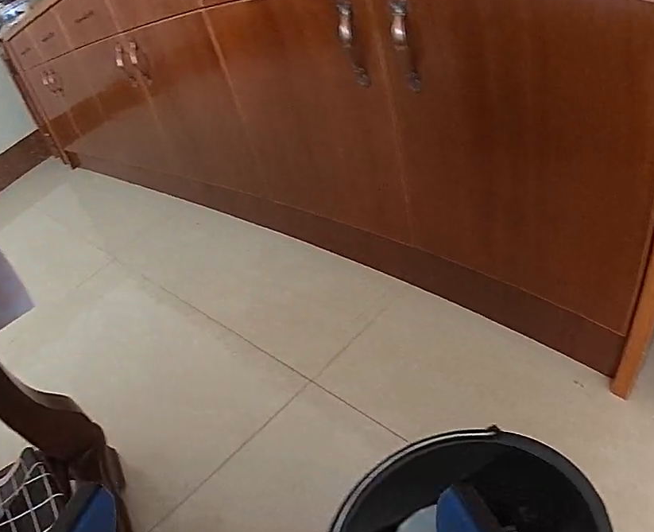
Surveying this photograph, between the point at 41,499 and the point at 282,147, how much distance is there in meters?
0.74

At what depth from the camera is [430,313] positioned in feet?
2.81

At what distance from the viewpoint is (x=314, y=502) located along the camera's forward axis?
616mm

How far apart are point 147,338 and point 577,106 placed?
2.920ft

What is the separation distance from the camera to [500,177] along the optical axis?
0.63m

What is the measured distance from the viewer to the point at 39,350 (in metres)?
1.03

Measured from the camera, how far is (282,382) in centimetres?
80.1

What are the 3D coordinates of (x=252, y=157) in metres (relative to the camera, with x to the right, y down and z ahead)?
(-0.155, -0.235, 1.025)

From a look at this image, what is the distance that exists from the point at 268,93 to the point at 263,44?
0.335 ft

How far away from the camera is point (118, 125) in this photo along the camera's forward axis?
141.0 cm

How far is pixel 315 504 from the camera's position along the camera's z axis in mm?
613

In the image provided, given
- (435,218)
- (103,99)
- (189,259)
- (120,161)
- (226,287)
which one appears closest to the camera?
(435,218)

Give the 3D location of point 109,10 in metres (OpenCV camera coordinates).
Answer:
(-0.507, -0.664, 1.013)

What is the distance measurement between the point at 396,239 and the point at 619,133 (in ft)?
1.52

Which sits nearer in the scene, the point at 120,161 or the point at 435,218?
the point at 435,218

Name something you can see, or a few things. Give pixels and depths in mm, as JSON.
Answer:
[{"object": "checked cushion", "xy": [21, 510], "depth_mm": 528}, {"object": "black trash bin", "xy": [587, 510], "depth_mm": 322}]

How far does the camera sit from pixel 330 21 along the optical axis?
2.143 ft

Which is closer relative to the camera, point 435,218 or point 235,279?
point 435,218
